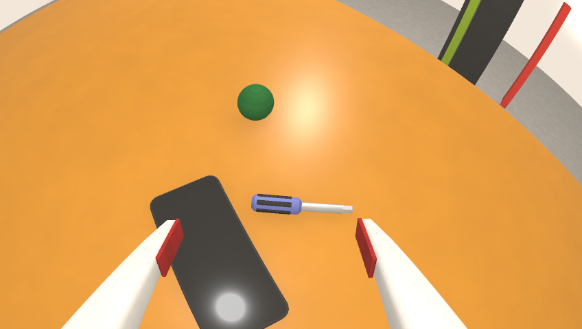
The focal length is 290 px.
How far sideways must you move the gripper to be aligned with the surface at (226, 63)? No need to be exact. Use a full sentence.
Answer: The horizontal offset in the image from the tool tip to the surface at (226, 63) is 78 millimetres left.
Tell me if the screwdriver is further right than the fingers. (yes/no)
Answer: yes
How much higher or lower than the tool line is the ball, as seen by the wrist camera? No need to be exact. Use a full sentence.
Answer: In tool coordinates, the vertical delta from the gripper's pointing axis to the ball is 20 millimetres up.
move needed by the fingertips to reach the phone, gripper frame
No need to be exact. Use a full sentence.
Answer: In the tool frame, the phone is offset from the fingertips by 50 millimetres left, 87 millimetres down and 72 millimetres forward.
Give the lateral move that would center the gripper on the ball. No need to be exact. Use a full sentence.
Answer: For the fingers to line up with the ball, the hand should shift 24 millimetres left.
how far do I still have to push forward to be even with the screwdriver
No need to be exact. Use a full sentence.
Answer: Measured along the approach axis, the fingertips are short of the screwdriver by 116 millimetres.
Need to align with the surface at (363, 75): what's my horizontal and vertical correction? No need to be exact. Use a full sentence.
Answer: Relative to where the gripper currently aims, the surface at (363, 75) lies 128 millimetres right and 39 millimetres up.
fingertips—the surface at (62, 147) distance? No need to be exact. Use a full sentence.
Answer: The surface at (62, 147) sits 322 millimetres from the gripper's fingertips.
